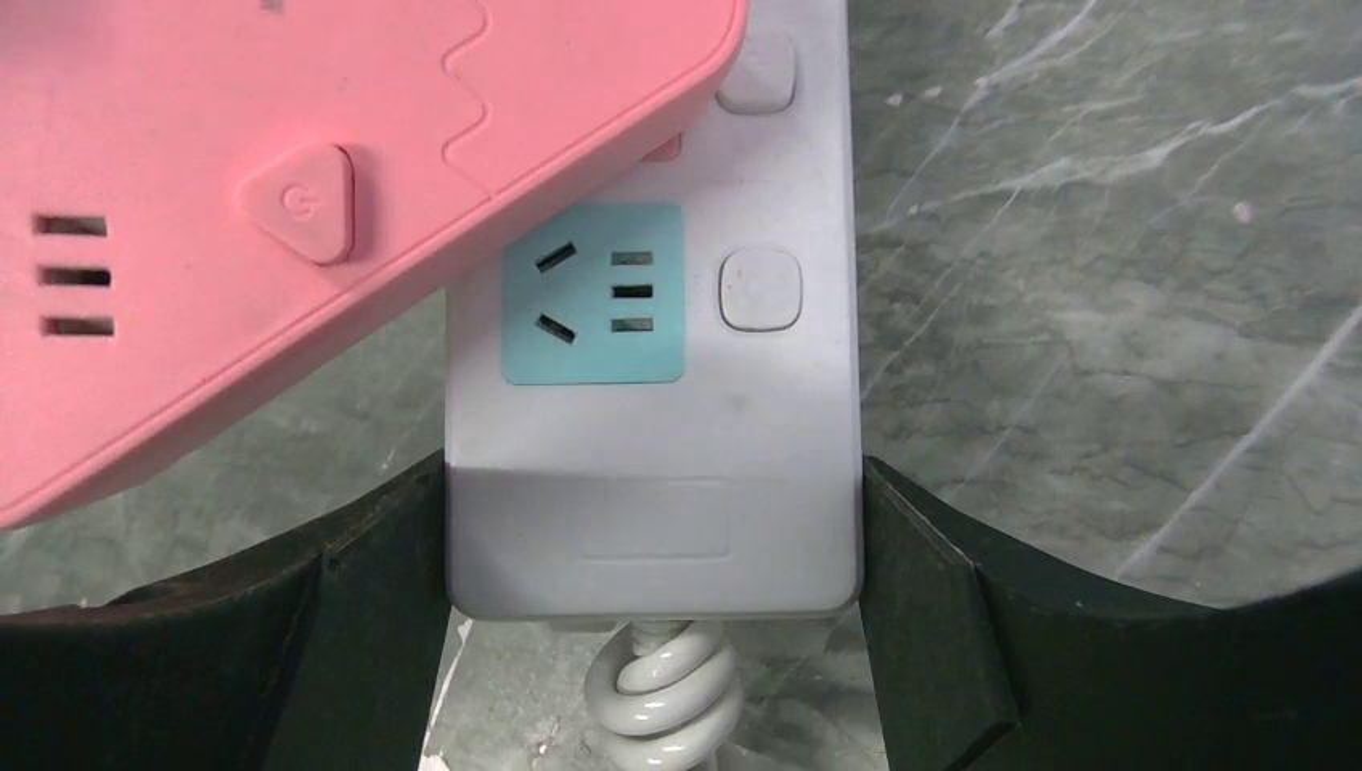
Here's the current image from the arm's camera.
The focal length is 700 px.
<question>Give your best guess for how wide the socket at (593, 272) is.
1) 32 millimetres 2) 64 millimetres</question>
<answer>1)</answer>
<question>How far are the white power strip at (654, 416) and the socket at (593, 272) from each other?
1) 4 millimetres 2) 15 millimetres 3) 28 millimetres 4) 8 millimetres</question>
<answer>3)</answer>
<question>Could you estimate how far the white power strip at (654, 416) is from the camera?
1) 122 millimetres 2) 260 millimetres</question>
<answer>1)</answer>
